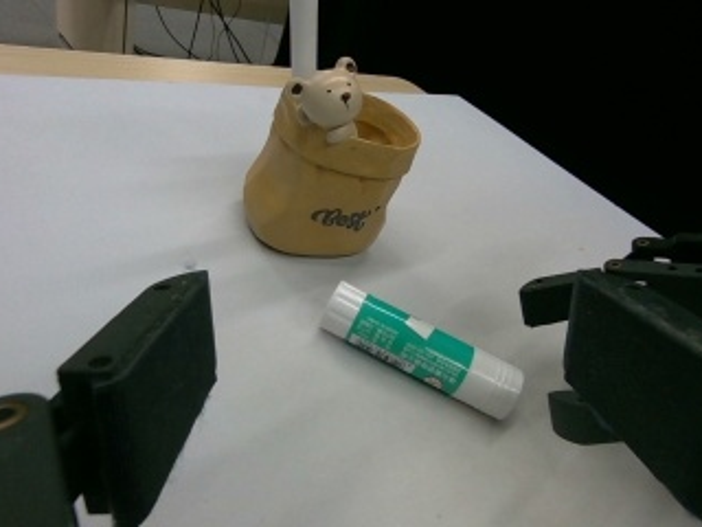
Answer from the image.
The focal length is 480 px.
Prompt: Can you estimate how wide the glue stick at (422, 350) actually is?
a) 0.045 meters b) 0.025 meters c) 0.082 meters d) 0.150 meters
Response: b

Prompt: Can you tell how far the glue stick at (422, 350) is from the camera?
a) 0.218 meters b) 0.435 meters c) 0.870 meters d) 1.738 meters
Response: a

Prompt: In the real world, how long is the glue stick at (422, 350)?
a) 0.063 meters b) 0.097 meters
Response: b

